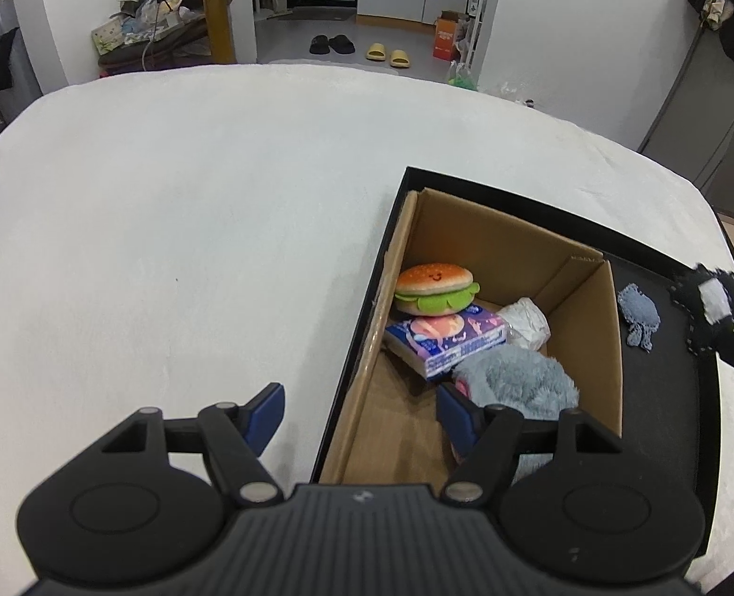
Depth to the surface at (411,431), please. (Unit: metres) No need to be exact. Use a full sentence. The depth of the surface at (411,431) is 0.22 m.
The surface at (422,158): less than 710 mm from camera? Yes
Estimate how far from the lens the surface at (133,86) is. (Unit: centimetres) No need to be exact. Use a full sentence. Measured from the camera, the surface at (133,86) is 52 cm away.
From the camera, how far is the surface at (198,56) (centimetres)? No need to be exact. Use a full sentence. The surface at (198,56) has a depth from the camera of 98 cm.
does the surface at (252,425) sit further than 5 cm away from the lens Yes
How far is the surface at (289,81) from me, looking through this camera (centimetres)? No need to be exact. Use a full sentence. The z-distance from the camera to the surface at (289,81) is 50 cm.
